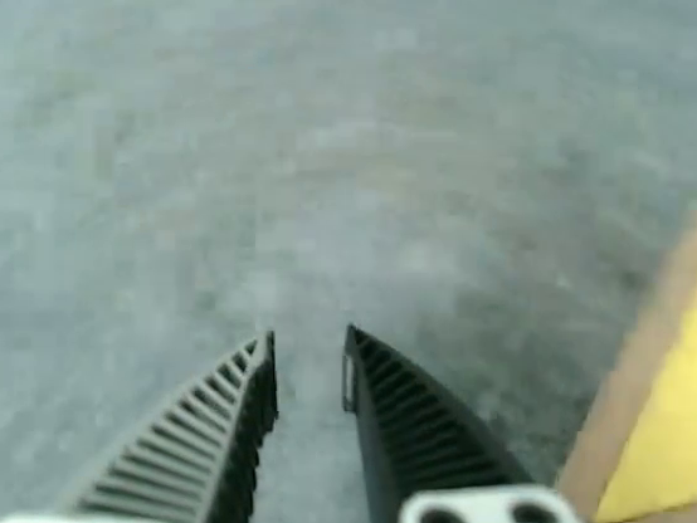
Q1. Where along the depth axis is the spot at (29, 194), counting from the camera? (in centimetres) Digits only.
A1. 22.2

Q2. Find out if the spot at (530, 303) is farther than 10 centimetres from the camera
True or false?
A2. true

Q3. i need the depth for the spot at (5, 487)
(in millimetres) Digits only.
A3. 183

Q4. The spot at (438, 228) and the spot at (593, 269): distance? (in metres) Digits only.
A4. 0.052

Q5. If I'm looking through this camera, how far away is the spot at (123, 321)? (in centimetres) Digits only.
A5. 19.9

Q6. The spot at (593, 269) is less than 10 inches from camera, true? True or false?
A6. true

